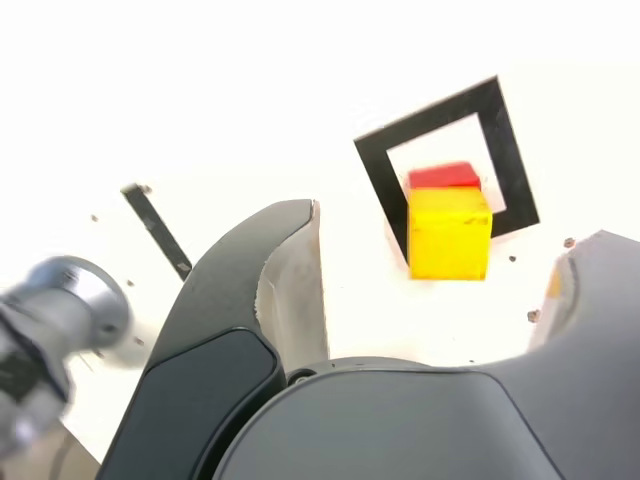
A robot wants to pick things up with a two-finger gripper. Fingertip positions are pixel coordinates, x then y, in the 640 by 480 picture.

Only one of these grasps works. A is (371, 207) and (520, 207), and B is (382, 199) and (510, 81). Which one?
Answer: A

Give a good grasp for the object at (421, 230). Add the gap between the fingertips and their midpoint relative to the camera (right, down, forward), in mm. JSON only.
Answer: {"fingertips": [[388, 222], [499, 222]], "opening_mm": 63, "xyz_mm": [74, -11, 230]}

